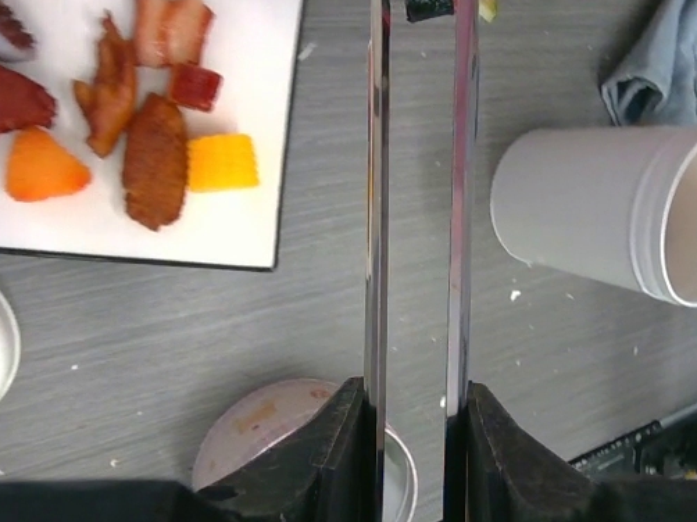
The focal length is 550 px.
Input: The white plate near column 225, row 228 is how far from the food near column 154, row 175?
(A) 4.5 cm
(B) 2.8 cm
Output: A
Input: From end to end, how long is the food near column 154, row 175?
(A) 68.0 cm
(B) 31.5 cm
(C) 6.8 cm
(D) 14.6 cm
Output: C
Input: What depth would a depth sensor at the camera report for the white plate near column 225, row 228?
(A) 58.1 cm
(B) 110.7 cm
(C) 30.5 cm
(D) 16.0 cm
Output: C
